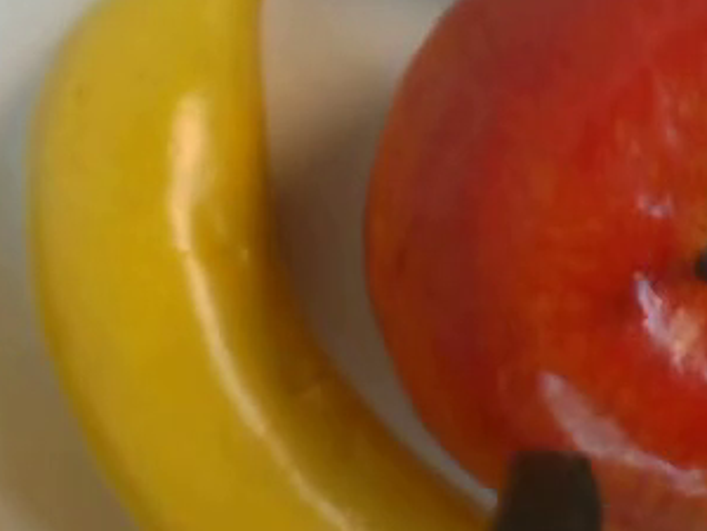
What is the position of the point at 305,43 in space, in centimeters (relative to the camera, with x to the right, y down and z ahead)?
(-0.7, -3.4, 21.8)

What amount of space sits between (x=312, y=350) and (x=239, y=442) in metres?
0.019

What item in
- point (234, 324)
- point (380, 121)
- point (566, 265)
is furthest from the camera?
point (380, 121)

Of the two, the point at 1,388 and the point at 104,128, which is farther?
the point at 1,388

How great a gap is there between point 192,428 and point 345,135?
2.13 inches

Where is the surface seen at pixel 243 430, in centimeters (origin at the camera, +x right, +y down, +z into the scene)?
(-1.4, 2.2, 18.9)

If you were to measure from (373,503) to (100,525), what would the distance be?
0.190 ft

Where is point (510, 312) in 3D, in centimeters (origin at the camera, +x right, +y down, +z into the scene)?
(1.6, 0.5, 14.9)

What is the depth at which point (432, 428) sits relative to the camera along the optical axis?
0.563 feet

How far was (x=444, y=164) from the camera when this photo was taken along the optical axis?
0.511ft

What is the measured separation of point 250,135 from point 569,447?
0.071m

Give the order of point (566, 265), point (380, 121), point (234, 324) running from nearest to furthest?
1. point (566, 265)
2. point (234, 324)
3. point (380, 121)

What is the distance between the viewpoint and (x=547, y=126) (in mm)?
147

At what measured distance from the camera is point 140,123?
19.2 centimetres

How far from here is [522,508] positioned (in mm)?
98

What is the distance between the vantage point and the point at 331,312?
0.222m

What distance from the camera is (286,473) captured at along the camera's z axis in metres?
0.189

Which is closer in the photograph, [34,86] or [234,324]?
[234,324]

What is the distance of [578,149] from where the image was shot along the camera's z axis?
145mm

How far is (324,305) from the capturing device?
0.728 ft

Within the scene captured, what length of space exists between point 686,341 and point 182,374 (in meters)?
0.071

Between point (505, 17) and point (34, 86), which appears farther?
point (34, 86)
